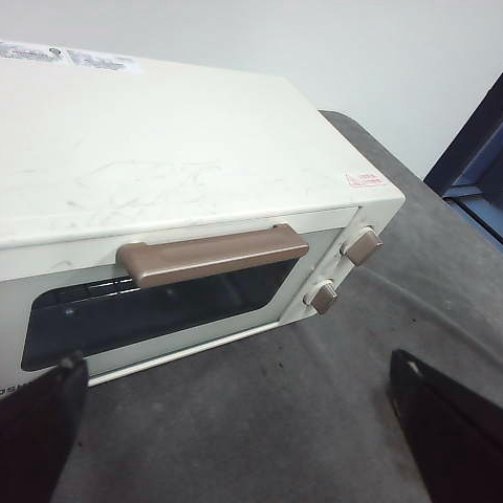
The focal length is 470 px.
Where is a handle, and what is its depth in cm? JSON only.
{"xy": [171, 262], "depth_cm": 27.0}
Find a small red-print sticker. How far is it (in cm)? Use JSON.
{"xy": [356, 180], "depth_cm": 40.3}
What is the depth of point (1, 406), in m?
0.093
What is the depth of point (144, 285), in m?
0.260
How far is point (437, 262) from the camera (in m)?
0.789
